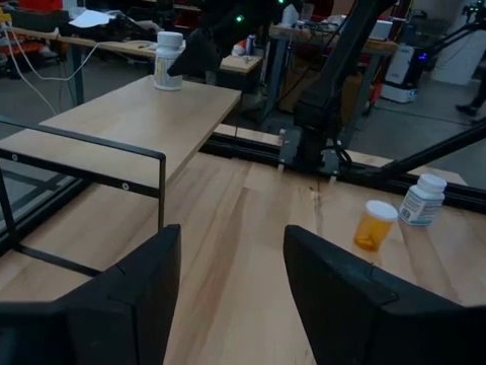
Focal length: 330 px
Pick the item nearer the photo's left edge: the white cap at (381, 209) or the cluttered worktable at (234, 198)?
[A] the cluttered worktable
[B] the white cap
A
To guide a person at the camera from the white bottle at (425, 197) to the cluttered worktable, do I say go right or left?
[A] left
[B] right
A
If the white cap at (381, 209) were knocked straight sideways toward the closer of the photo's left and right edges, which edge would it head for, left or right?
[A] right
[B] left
A
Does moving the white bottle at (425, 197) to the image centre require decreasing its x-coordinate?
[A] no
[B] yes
B
